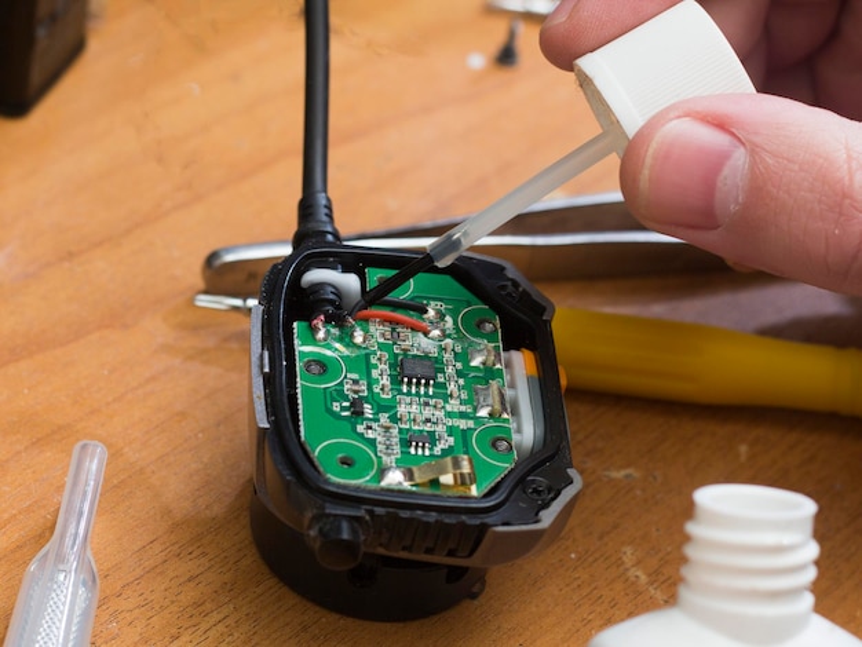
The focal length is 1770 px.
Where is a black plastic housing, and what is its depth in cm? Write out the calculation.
Position in the image: (397, 523)
Edges: (377, 251), (411, 617)
Size in the image = √((411 − 377)² + (617 − 251)²) = 368 px
Real size ≈ 4.8 cm
Depth = focal length × real size ÷ size in the image = 1770 × 4.8 ÷ 368 = 23.1 cm
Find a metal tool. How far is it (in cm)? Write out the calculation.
Position in the image: (512, 242)
Edges: (203, 271), (719, 259)
Size in the image = √((719 − 203)² + (271 − 259)²) = 516 px
Real size ≈ 8.7 cm
Depth = focal length × real size ÷ size in the image = 1770 × 8.7 ÷ 516 = 29.8 cm
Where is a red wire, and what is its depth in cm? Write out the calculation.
Position in the image: (394, 320)
Edges: (358, 311), (430, 326)
Size in the image = √((430 − 358)² + (326 − 311)²) = 74 px
Real size ≈ 1.0 cm
Depth = focal length × real size ÷ size in the image = 1770 × 1.0 ÷ 74 = 23.9 cm
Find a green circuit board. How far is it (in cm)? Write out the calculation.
Position in the image: (409, 393)
Edges: (296, 368), (508, 417)
Size in the image = √((508 − 296)² + (417 − 368)²) = 218 px
Real size ≈ 2.9 cm
Depth = focal length × real size ÷ size in the image = 1770 × 2.9 ÷ 218 = 23.5 cm
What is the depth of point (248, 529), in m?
0.254
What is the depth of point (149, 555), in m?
0.248
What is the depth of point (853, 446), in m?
0.283
